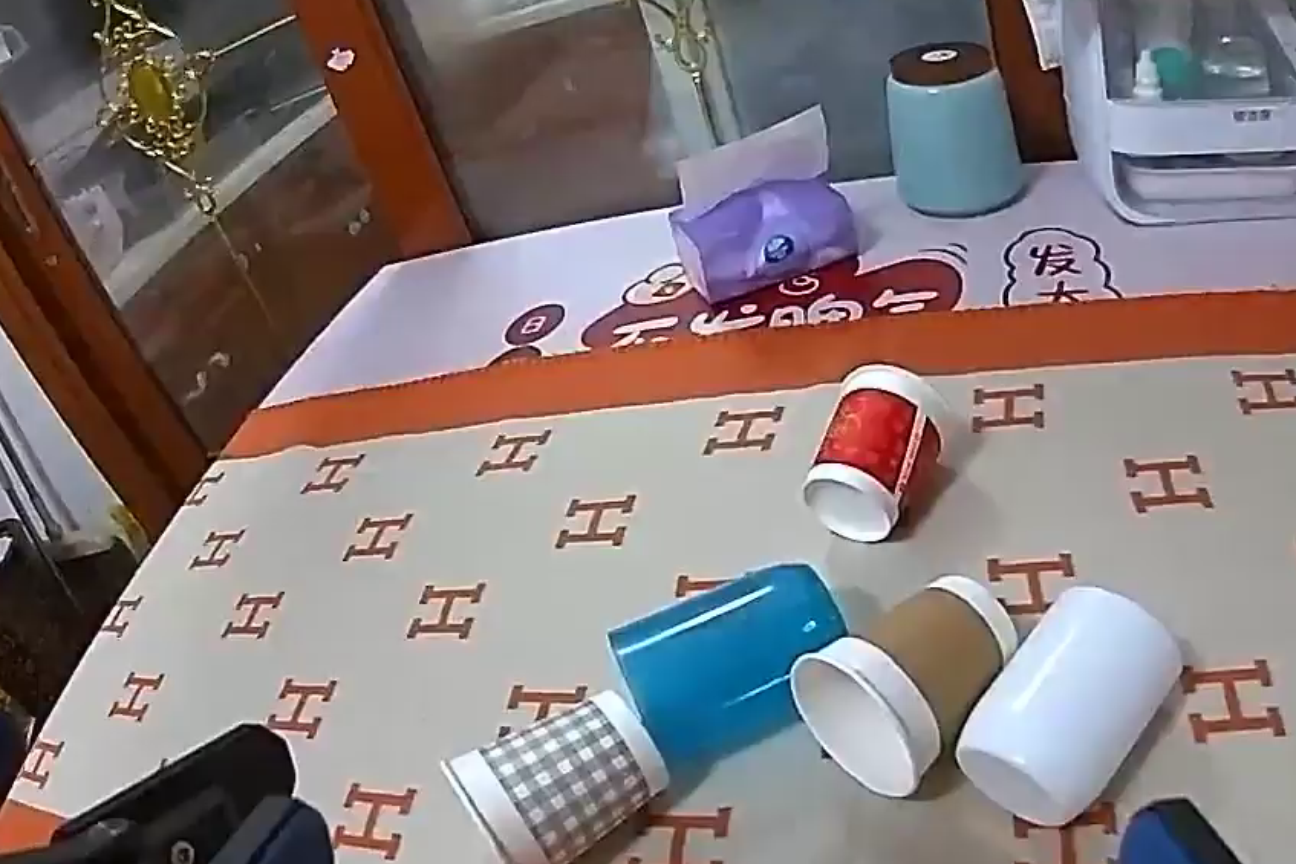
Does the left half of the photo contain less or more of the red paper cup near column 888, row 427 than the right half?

less

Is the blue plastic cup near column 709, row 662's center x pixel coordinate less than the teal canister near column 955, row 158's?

yes

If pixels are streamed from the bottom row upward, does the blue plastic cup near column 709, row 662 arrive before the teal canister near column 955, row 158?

yes

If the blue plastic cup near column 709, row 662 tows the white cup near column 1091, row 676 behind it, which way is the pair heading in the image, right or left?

left

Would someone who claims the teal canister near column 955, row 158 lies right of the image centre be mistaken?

no

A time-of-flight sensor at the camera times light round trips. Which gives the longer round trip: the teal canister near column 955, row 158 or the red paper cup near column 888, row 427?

the teal canister

